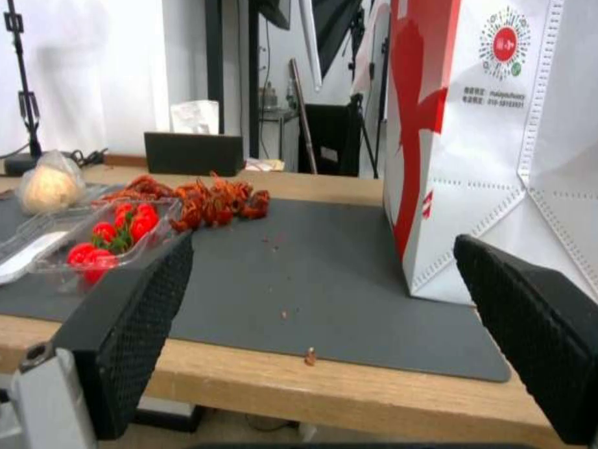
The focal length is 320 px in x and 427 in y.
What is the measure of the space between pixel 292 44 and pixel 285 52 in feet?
0.27

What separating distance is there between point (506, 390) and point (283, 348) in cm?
17.2

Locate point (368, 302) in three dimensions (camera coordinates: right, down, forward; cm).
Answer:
(7.3, 6.2, 32.9)

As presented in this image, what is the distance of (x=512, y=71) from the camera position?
282 mm

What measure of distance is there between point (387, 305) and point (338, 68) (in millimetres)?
2697

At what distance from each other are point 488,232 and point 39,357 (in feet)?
1.13

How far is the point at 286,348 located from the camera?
0.27m

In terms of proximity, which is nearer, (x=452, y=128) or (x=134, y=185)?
(x=452, y=128)

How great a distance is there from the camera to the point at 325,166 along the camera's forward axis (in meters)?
2.88

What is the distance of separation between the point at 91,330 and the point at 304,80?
290.4 centimetres

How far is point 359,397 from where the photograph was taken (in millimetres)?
226

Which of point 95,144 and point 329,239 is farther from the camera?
point 95,144

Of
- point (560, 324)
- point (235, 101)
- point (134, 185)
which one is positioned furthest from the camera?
point (235, 101)

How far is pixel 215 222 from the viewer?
507 mm

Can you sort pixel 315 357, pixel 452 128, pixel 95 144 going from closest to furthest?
1. pixel 315 357
2. pixel 452 128
3. pixel 95 144

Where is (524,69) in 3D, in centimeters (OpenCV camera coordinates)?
(20.0, -10.3, 28.0)

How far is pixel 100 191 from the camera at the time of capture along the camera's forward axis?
56.7cm

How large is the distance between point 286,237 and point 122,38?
725 millimetres

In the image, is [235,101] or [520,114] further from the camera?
[235,101]

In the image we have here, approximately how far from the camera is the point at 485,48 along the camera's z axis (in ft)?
0.92

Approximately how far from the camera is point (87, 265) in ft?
1.03

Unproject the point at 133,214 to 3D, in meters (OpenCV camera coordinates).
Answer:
(-0.234, -0.010, 0.443)

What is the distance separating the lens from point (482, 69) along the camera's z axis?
0.28 meters
